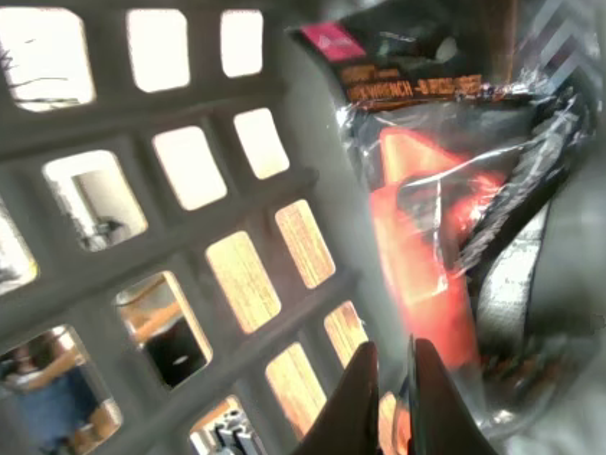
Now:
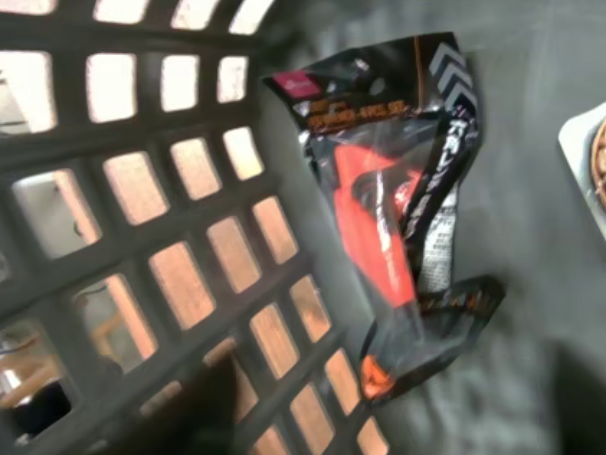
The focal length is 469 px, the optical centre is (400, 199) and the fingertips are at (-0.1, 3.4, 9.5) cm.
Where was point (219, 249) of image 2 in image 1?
[224, 275]
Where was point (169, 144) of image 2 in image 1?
[152, 136]
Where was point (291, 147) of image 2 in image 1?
[327, 132]
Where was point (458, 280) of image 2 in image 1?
[535, 332]
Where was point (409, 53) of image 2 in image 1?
[494, 2]
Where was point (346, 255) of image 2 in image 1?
[388, 283]
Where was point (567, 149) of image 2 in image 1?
out of view
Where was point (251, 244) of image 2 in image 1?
[270, 264]
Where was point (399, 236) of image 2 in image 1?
[458, 267]
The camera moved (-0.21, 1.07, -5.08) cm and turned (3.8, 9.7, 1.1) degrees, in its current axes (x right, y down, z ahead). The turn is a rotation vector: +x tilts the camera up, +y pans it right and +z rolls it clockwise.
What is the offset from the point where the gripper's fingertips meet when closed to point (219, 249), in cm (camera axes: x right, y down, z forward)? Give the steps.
Match in image 1: (224, 275)
Lens distortion: small
Without the rotation = (224, 275) rotated by (-3.8, -9.7, -1.1) degrees = (125, 320)
Parallax in x = 125 - 219 = -94 px
Pixels from centre = 125 - 400 = -275 px
Depth = (focal length * move right - pixels from centre * move ahead) / parallax = (469 * (-0.21) - (-275) * (-5.08)) / (-94) = (-98.49 - 1397) / (-94) = -1495.49 / (-94) = 15.9 cm
Right of the camera = (x - centre x) * depth / focal length = (219 - 400) * 15.9 / 469 = -6.1 cm
Down from the camera = (y - centre y) * depth / focal length = (249 - 199) * 15.9 / 469 = 1.7 cm
Offset = (right, down, depth) - fingertips = (-6.1, 1.7, 15.9) - (-0.1, 3.4, 9.5) = (-6.0, -1.7, 6.4) cm
Between the fingers? no
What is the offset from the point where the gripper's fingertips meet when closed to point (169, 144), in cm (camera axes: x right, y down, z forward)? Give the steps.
Match in image 1: (152, 136)
Lens distortion: small
Without the rotation = (152, 136) rotated by (-3.8, -9.7, -1.1) degrees = (40, 168)
Parallax in x = 40 - 169 = -129 px
Pixels from centre = 40 - 400 = -360 px
Depth = (focal length * move right - pixels from centre * move ahead) / parallax = (469 * (-0.21) - (-360) * (-5.08)) / (-129) = (-98.49 - 1828.8) / (-129) = -1927.29 / (-129) = 14.9 cm
Right of the camera = (x - centre x) * depth / focal length = (169 - 400) * 14.9 / 469 = -7.3 cm
Down from the camera = (y - centre y) * depth / focal length = (144 - 199) * 14.9 / 469 = -1.7 cm
Offset = (right, down, depth) - fingertips = (-7.3, -1.7, 14.9) - (-0.1, 3.4, 9.5) = (-7.2, -5.1, 5.4) cm
Between the fingers? no
